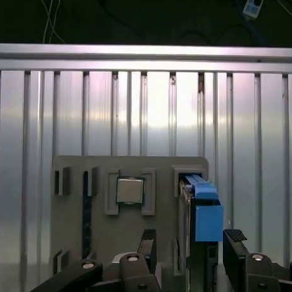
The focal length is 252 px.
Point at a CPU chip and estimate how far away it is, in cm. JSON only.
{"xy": [130, 190], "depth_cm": 32.2}
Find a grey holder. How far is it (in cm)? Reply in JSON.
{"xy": [163, 165], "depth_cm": 33.6}
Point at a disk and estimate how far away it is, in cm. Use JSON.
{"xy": [204, 206], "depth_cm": 18.6}
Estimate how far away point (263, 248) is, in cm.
34.7
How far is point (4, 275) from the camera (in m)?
0.33
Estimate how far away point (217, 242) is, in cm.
18.9
